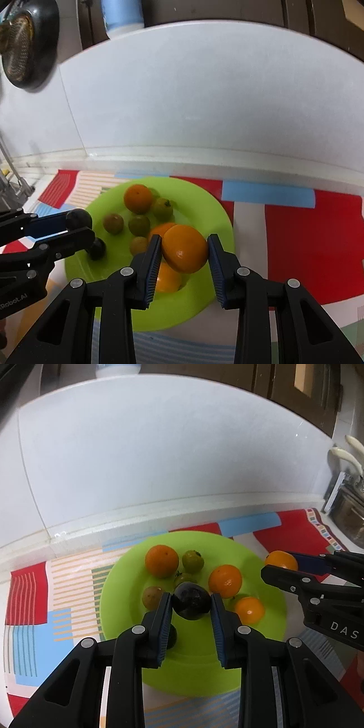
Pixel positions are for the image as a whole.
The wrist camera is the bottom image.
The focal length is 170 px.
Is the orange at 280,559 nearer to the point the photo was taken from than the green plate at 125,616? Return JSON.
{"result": true}

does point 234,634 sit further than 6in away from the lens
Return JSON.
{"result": false}

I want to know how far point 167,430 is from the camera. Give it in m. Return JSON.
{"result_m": 0.178}

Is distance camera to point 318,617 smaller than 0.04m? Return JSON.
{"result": false}

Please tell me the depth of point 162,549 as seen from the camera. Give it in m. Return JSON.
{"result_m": 0.203}

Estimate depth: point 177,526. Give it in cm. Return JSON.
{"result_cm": 26.9}

